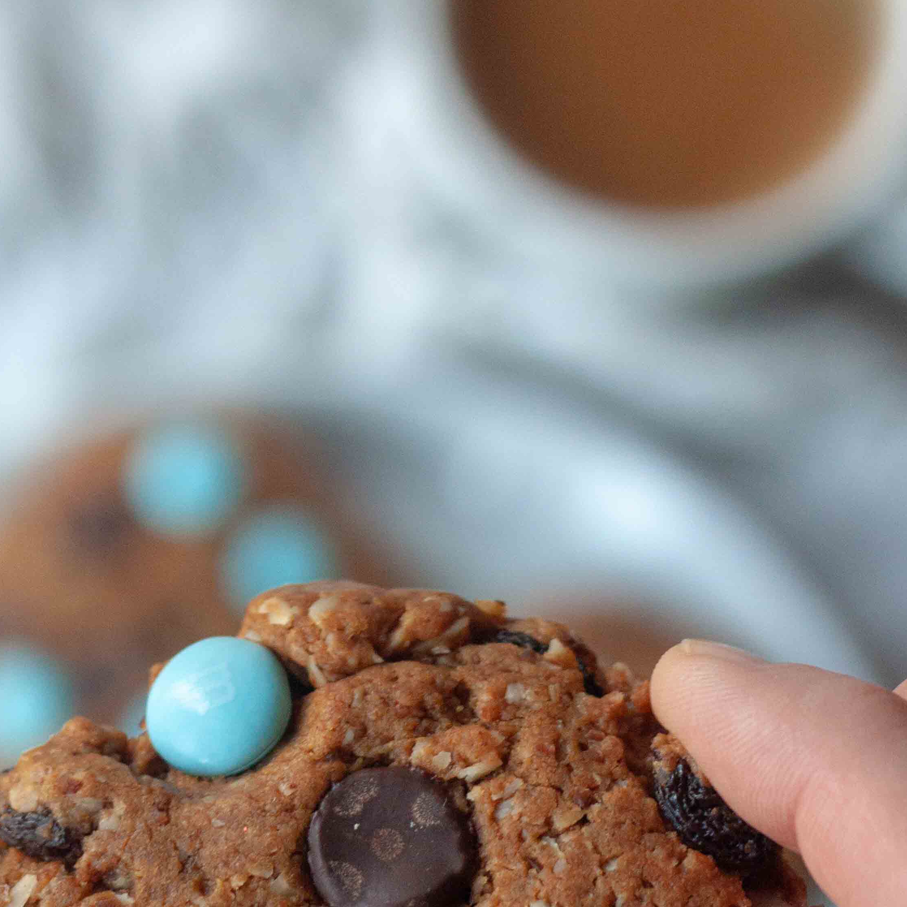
Tip to tip, the raisin at (710, 821) measures about 13 mm.
The chocolate chip at (390, 846) sits 210 mm from the camera.
